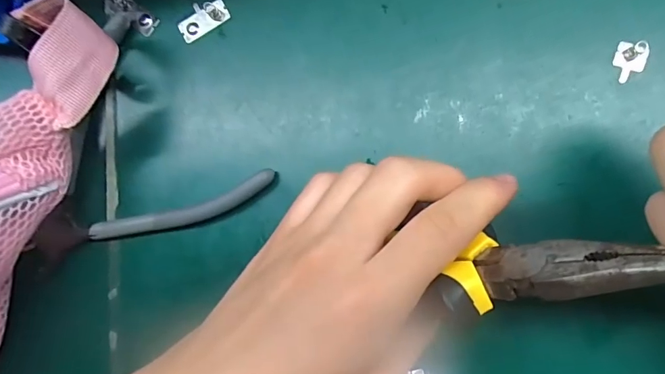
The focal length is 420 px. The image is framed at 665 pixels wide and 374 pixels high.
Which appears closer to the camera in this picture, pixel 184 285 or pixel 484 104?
pixel 484 104

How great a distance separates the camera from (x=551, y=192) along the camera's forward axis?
0.679 ft

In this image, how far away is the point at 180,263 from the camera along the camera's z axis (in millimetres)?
236

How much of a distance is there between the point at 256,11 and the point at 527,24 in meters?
0.145

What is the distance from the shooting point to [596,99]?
205 mm

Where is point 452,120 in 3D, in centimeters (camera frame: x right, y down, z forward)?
(6.3, -3.5, 21.7)

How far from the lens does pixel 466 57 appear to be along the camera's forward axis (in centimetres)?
21.7

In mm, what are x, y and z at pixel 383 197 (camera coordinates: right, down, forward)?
(18, 4, 149)

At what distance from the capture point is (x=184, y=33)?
0.242 metres

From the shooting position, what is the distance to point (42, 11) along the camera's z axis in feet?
0.725

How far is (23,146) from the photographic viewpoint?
20.8cm

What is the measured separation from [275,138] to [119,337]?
145 millimetres

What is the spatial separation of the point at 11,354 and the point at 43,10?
192mm

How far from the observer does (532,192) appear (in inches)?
8.20

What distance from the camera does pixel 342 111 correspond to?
0.225 metres

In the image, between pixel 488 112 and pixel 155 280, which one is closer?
pixel 488 112

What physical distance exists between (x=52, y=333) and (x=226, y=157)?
15.7 centimetres

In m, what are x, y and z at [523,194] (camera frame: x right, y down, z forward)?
(0.097, 0.004, 0.209)

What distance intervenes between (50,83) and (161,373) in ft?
0.455

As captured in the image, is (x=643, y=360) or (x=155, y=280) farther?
(x=155, y=280)

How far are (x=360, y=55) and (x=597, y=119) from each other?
12.5 cm
